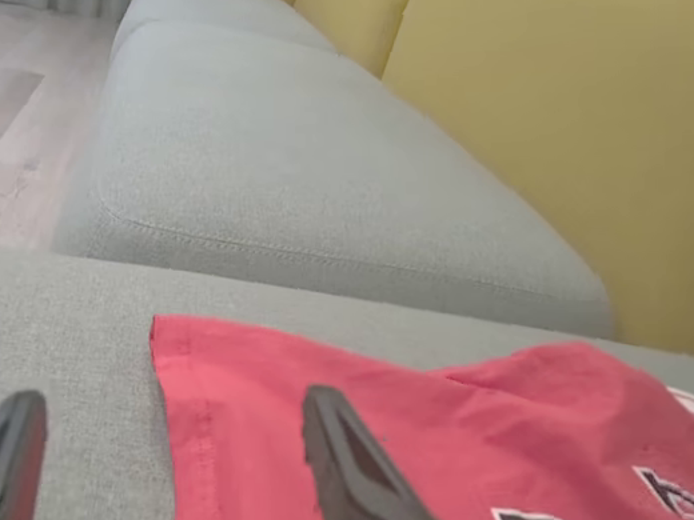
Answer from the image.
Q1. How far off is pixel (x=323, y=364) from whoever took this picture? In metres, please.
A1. 0.311 m

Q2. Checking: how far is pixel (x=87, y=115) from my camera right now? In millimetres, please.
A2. 1938 mm

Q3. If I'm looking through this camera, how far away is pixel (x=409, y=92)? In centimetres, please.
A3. 147.2 cm

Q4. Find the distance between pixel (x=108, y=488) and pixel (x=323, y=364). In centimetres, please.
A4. 12.0 cm

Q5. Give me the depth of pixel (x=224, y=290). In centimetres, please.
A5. 41.8 cm

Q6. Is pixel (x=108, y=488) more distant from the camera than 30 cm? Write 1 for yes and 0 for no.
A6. 0

